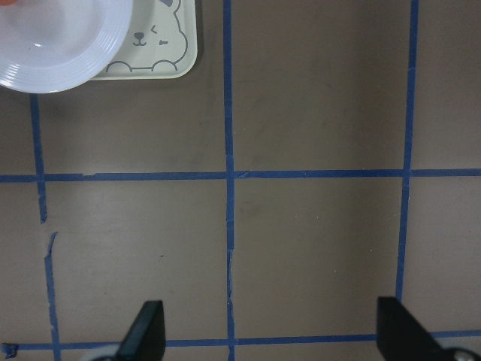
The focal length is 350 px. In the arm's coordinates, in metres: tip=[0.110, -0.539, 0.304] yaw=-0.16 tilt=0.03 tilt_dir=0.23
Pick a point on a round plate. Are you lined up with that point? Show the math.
Round plate: at (57, 43)
Spot straight below the gripper: (245, 204)
Gap right in the picture ~ -0.229 m
Gap up in the picture ~ 0.207 m
Picture right, in the arm's axes = (cos(yaw), sin(yaw)) = (cos(-0.16), sin(-0.16)) = (0.987, -0.159)
Picture up, in the arm's axes = (-sin(yaw), cos(yaw)) = (0.159, 0.987)
Move = gap right * picture right + gap up * picture up = -0.229 * (0.987, -0.159) + 0.207 * (0.159, 0.987) = (-0.193, 0.241) m
New position = tip + move = (0.110, -0.539) + (-0.193, 0.241) = (-0.083, -0.298) m
Length of the move = sqrt((-0.193)**2 + 0.241**2) = 0.309 m
Lined up (within 0.02 m)? 0.309 >= 0.02, so no
